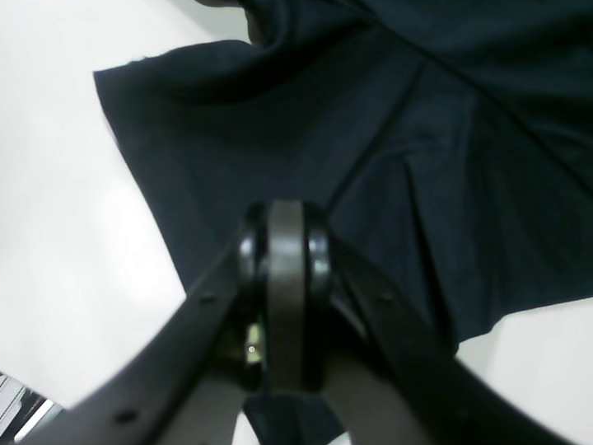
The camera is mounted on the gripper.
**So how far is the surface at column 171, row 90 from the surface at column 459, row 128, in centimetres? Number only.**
15.1

